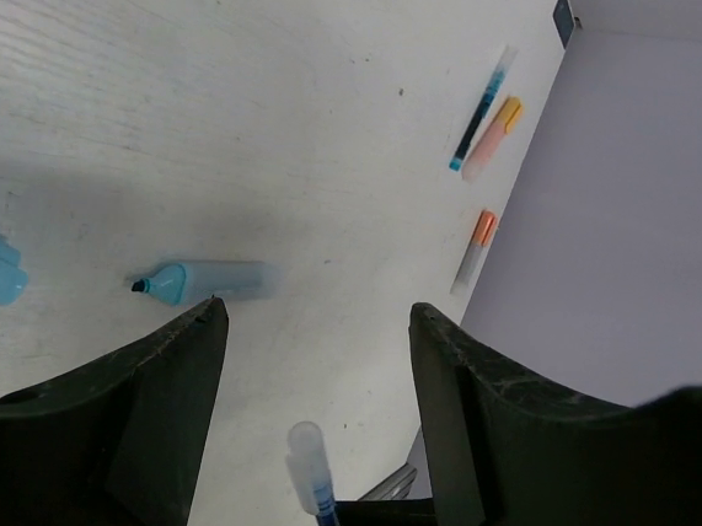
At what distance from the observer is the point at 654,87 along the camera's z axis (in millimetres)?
655

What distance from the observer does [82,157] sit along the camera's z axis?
19.2cm

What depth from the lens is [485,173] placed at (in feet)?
1.92

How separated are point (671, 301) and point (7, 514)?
0.75 m

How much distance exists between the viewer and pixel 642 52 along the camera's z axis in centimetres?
66.2

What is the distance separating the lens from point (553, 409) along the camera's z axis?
68mm

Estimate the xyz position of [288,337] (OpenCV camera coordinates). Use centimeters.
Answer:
(-4.8, 5.7, 36.7)

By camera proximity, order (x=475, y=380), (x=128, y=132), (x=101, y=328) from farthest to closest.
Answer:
(x=101, y=328), (x=128, y=132), (x=475, y=380)

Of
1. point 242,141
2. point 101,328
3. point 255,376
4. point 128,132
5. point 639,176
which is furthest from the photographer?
point 639,176

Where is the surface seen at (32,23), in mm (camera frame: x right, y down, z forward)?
(-111, -83, 161)

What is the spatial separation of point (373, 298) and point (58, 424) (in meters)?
0.41

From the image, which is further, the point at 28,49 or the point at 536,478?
the point at 28,49

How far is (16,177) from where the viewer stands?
17.5 cm

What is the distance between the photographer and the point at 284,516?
484 mm

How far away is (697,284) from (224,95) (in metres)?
0.66

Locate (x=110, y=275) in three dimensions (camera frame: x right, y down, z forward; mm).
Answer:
(-114, 6, 223)

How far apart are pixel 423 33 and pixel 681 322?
1.746 feet

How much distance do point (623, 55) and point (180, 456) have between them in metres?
0.78

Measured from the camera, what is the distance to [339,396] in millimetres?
485

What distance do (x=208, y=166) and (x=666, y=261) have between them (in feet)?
2.09

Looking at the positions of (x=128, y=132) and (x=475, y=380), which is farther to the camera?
(x=128, y=132)

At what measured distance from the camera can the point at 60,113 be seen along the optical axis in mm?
179

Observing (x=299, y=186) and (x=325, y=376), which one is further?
(x=325, y=376)
